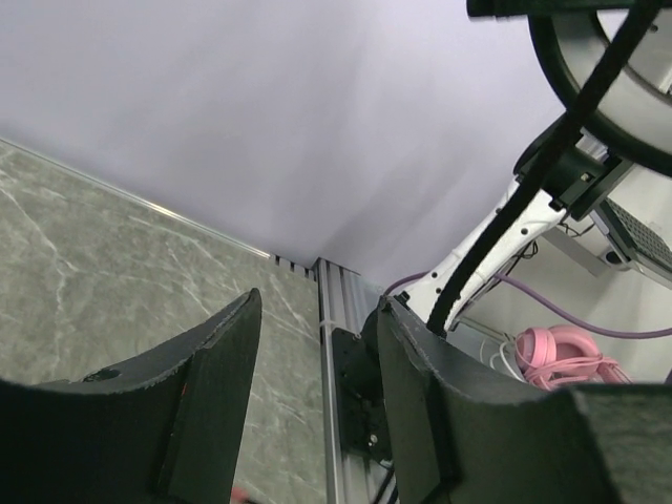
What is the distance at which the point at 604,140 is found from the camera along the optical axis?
0.537ft

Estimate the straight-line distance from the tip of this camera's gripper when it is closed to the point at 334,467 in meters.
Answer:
0.353

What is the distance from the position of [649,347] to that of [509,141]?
863 millimetres

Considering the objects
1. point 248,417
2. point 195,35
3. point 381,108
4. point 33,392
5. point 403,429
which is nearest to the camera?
point 33,392

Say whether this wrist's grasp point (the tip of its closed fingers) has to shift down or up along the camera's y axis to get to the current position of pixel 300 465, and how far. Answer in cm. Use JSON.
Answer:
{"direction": "down", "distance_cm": 20.0}

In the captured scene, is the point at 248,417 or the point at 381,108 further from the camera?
the point at 381,108

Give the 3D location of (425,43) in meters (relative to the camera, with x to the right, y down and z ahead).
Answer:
(0.134, -0.311, 0.600)

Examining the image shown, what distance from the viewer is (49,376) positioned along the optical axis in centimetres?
35.8

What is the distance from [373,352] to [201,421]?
429 mm

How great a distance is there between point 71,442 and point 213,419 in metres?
0.049

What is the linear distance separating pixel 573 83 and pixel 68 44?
2.150 feet

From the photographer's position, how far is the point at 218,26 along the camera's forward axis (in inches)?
22.33

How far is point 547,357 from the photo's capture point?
2.369 feet

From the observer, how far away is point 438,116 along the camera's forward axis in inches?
25.95

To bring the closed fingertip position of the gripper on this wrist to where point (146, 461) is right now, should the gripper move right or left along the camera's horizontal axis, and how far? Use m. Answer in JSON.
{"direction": "left", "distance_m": 0.024}

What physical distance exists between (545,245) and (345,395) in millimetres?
638

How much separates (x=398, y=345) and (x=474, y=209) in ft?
2.311

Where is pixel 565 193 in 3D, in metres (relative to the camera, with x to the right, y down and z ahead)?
(0.247, -0.065, 0.436)

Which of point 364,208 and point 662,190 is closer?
point 364,208

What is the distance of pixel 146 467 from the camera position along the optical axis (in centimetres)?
6.6

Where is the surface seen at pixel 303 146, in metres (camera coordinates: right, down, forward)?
(-0.050, -0.176, 0.668)

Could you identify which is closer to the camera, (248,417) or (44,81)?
(248,417)

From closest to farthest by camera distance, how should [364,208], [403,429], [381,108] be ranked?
[403,429]
[381,108]
[364,208]

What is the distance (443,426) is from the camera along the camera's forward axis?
0.061 meters

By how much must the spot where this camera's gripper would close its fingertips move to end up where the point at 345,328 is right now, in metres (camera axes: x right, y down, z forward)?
(0.024, 0.098, 0.502)

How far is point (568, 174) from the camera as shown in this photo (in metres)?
0.434

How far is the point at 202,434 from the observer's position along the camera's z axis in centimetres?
8.9
